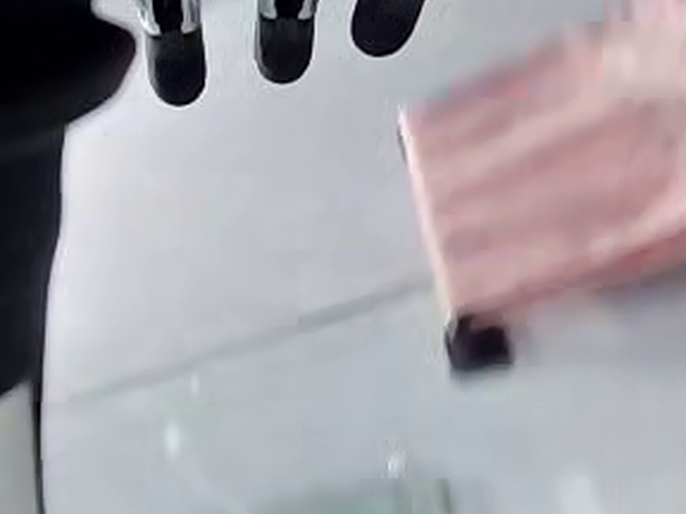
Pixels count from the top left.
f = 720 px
Give me the range from the camera to the surface at (639, 120). -> 31.9 in.
whether the surface at (494, 234) is farther from the viewer than the surface at (167, 320) -> No.
The surface at (172, 341) is further than the surface at (534, 353) by how much? -> 7.8 in.
Estimate how far from the lens the surface at (175, 289) is. -> 39.5 in.
Camera-to-surface at (153, 398) range? -> 35.9 in.
